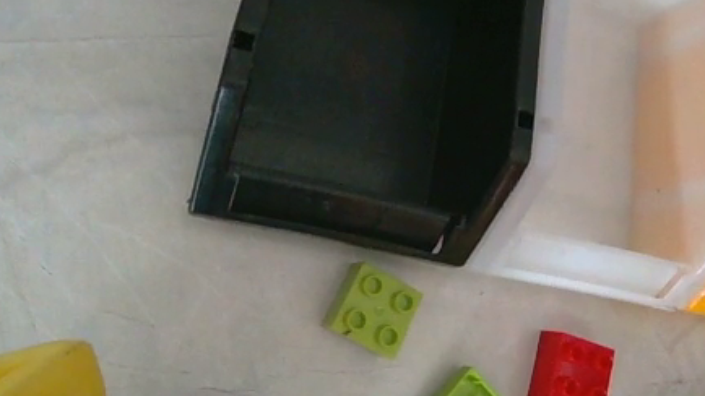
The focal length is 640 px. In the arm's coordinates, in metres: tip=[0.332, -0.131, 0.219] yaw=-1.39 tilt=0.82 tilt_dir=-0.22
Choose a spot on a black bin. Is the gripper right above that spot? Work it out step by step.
Black bin: at (371, 47)
Where the gripper would land: (228, 338)
Gap right in the image ≈ 0.059 m
Gap up in the image ≈ 0.139 m
Image right, in the arm's axes = (cos(yaw), sin(yaw)) = (cos(-1.39), sin(-1.39)) = (0.180, -0.984)
Image up, in the arm's axes = (-sin(yaw), cos(yaw)) = (0.984, 0.180)
Move = gap right · image right + gap up · image up = 0.059 · (0.180, -0.984) + 0.139 · (0.984, 0.180) = (0.147, -0.033) m
New position = tip + move = (0.332, -0.131) + (0.147, -0.033) = (0.479, -0.164) m
Distance to move = √(0.147² + (-0.033)²) = 0.151 m
Lined up (within 0.02 m)? 0.151 ≥ 0.02, so no
